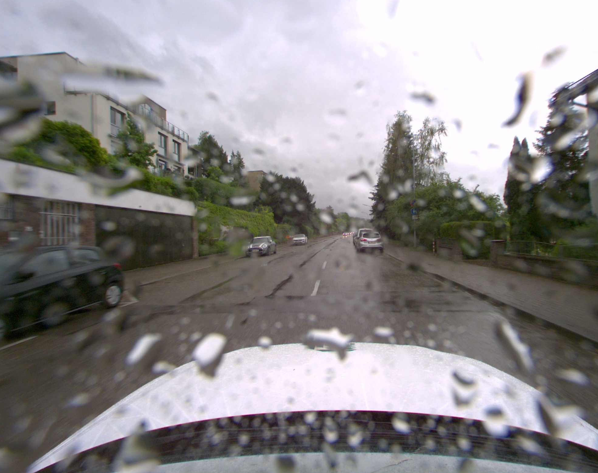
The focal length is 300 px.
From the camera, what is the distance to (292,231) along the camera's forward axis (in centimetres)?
6061

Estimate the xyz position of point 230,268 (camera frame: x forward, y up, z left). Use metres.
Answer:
(14.08, -1.44, 3.09)

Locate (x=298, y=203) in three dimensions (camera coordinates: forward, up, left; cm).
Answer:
(6164, 667, -11)

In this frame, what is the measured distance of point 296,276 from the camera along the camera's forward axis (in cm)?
1008

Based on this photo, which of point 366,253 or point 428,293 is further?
point 366,253

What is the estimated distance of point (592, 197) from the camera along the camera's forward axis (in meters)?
9.86

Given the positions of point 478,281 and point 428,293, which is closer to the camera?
point 428,293

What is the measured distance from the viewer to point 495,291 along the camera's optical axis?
6440 mm

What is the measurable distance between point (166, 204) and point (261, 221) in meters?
24.0

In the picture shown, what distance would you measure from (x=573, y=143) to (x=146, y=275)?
2099cm

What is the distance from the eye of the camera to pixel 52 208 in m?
10.8

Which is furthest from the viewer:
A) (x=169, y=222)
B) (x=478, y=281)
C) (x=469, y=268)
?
(x=169, y=222)

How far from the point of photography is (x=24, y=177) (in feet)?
31.4

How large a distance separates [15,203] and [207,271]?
253 inches

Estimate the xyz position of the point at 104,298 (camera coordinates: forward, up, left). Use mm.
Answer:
(6914, -1337, 4175)

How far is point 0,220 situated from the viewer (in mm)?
8946

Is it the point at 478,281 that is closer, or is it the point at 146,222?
the point at 478,281

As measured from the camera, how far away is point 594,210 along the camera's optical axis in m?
10.2

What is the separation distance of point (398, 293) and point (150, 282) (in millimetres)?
8836

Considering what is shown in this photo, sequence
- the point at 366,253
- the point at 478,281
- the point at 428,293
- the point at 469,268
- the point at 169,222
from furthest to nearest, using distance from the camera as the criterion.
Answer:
the point at 366,253, the point at 169,222, the point at 469,268, the point at 478,281, the point at 428,293

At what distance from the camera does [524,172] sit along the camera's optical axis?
14326mm

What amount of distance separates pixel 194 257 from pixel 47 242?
31.1 ft

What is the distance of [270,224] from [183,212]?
27.0 m
